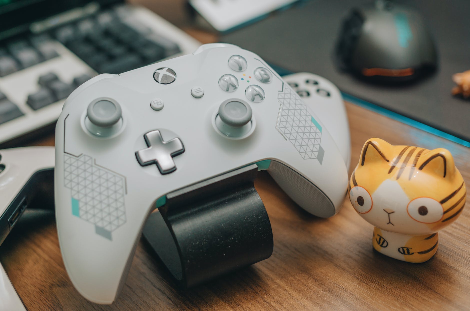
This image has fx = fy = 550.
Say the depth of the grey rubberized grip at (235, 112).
Roughly 27.4 centimetres from the viewpoint.
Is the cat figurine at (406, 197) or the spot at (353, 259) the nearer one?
The cat figurine at (406, 197) is nearer.
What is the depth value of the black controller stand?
I'd say 27.4 centimetres.
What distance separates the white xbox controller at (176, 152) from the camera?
It's 27.1 centimetres away.
